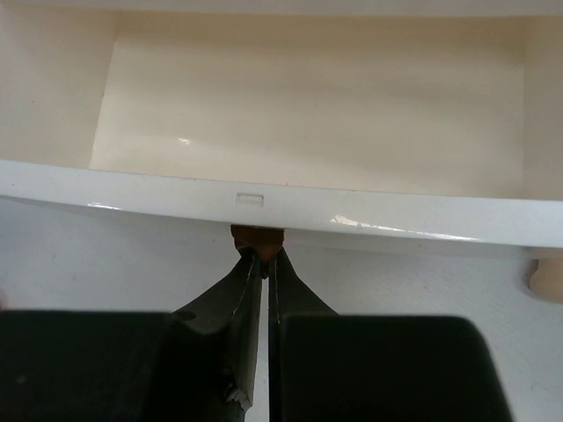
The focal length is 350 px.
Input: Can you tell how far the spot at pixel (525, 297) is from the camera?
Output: approx. 29.4 cm
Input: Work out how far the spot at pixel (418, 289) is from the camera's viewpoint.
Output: approx. 30.8 cm
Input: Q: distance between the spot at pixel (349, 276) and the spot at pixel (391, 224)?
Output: approx. 20.7 cm
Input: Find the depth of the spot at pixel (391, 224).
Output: approx. 12.0 cm
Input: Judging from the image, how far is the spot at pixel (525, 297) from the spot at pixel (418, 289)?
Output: approx. 8.9 cm
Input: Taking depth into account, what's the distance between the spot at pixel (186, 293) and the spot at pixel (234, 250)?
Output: approx. 6.3 cm
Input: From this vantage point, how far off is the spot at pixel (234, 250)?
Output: approx. 34.0 cm
